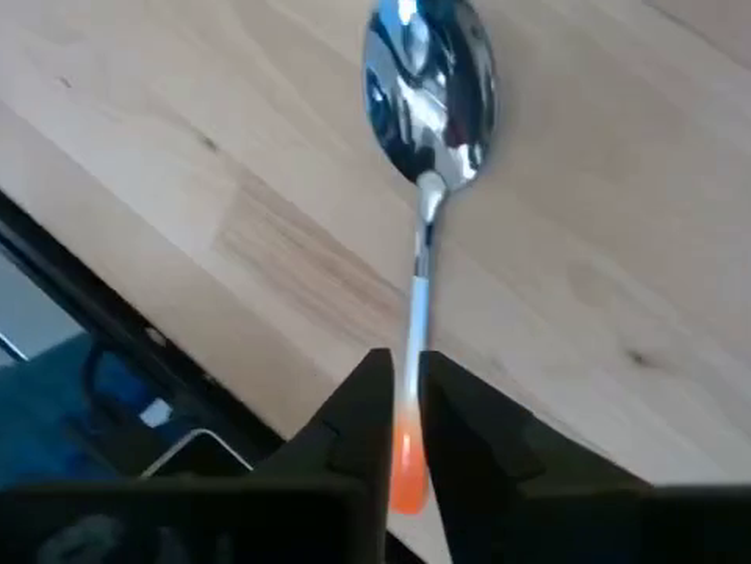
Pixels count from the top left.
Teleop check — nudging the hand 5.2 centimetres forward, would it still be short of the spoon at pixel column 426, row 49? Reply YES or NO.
NO
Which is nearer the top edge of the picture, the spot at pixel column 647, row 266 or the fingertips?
the spot at pixel column 647, row 266
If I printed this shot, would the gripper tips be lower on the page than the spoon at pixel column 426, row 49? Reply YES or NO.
YES
